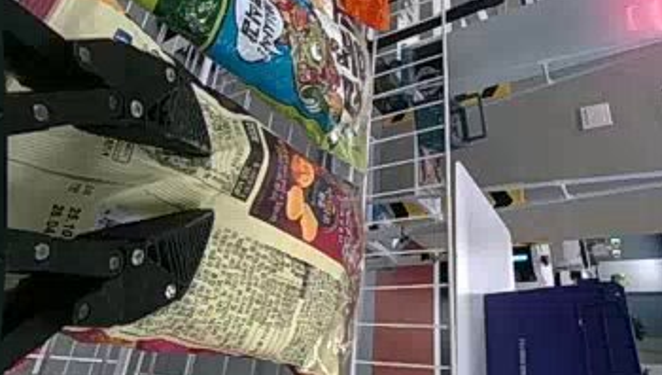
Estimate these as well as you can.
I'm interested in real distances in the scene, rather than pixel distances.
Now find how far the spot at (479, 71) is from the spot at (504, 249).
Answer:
~1.26 meters
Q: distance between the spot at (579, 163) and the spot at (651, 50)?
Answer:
~0.64 meters
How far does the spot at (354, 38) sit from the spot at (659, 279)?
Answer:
~11.58 meters
